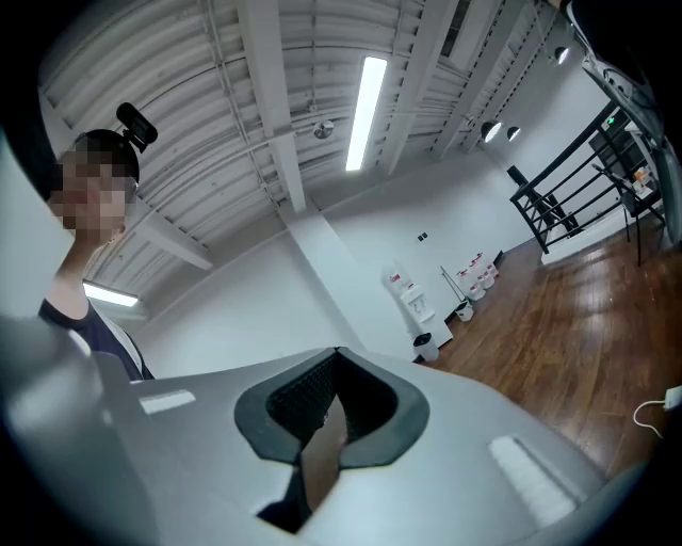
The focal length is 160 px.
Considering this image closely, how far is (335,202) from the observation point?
2.51m

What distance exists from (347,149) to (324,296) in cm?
179.3

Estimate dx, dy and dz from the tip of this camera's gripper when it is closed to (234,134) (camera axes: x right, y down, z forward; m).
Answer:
(-1.005, -1.361, 0.996)

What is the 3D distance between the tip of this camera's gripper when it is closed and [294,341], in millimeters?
2122

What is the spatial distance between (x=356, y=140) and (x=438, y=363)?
100.15 inches

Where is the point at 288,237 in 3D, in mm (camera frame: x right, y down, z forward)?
(-796, -512, 2374)

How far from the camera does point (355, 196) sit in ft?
8.51

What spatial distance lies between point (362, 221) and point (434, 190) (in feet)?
6.14

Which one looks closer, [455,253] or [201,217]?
[201,217]

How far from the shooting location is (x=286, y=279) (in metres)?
2.19

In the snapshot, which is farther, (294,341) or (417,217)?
(417,217)

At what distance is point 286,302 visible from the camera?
2.10 metres

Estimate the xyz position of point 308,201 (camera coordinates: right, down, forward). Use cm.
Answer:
(-48.3, -106.5, 231.9)

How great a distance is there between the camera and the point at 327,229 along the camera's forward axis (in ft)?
7.19

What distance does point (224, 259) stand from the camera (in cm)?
209.1

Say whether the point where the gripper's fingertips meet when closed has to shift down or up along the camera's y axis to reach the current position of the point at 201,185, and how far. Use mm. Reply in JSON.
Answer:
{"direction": "up", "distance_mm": 986}

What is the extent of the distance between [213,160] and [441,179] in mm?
4166

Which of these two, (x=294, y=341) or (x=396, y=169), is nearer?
(x=294, y=341)

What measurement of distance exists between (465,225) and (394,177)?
1722 millimetres

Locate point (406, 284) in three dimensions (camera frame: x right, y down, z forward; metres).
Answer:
(0.864, 0.177, 1.998)

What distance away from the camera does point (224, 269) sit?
2.11m

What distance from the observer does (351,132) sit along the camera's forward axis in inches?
49.94

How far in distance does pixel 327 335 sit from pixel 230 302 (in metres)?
1.45

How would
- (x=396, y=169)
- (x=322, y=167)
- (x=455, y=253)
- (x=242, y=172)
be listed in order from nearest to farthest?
(x=242, y=172) < (x=322, y=167) < (x=455, y=253) < (x=396, y=169)

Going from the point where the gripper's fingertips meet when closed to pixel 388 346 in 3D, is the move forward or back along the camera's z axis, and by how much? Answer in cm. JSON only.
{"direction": "forward", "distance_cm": 168.5}

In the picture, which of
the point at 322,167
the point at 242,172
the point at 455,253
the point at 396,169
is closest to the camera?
the point at 242,172

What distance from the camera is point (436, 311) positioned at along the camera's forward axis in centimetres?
182.8
